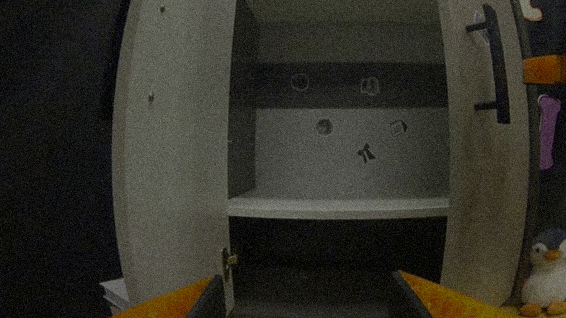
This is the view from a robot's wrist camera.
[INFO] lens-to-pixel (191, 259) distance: 34.2 centimetres.
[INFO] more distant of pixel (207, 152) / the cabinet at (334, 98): The cabinet at (334, 98).
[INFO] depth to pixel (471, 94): 27.8 centimetres.
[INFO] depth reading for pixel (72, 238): 72.8 centimetres.
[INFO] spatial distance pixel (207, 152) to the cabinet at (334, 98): 39.0 centimetres.
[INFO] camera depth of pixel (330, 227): 70.8 centimetres.
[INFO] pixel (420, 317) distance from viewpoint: 10.6 centimetres.
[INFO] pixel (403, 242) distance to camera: 68.9 centimetres.
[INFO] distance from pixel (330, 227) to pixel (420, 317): 61.3 centimetres.
